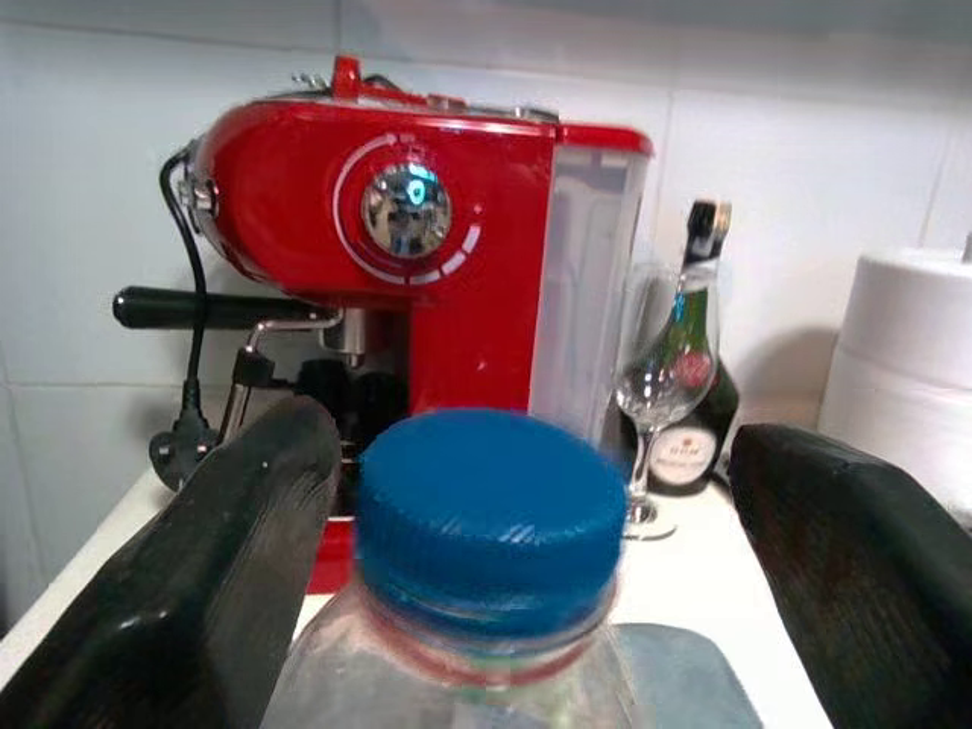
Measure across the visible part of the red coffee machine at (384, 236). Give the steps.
True size: about 26.0 cm
Opposite edges: (182, 184), (620, 297)
Size in pixels = sqrt((620 - 182)^2 + (297 - 184)^2) = 452 px
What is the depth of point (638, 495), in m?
0.485
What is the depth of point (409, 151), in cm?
29.6
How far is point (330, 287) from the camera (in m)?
0.314
